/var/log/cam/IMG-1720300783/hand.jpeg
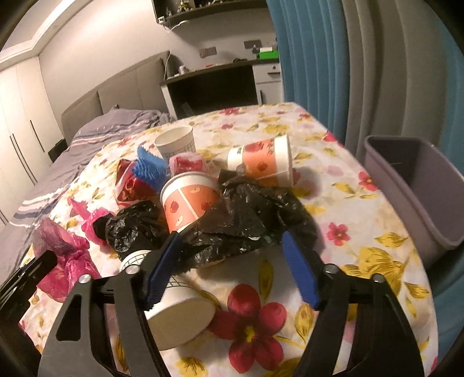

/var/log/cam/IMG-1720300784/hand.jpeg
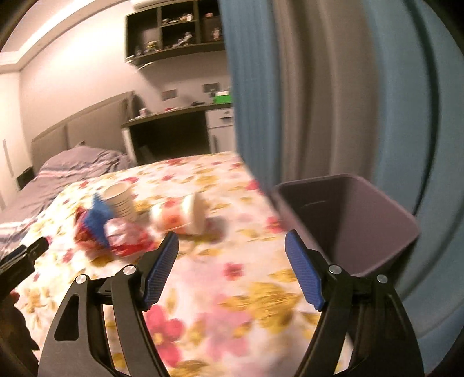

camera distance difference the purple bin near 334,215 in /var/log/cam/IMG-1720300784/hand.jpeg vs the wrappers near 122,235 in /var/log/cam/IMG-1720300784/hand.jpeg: 166 millimeters
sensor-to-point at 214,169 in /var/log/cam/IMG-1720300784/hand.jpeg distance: 540 millimeters
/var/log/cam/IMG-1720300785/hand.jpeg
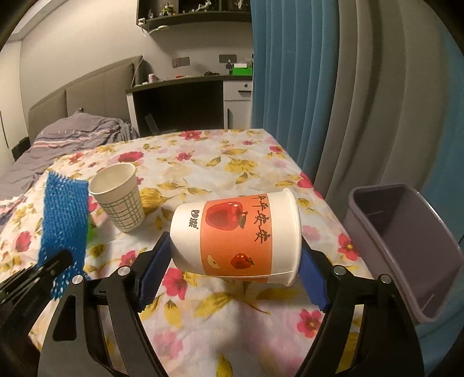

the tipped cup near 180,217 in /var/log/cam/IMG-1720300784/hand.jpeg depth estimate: 266 millimeters
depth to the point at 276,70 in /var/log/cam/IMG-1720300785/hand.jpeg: 704 millimeters
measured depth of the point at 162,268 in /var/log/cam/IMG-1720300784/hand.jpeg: 83 millimeters
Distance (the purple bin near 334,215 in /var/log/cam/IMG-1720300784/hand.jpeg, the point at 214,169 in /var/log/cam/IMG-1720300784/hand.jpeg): 362 millimeters
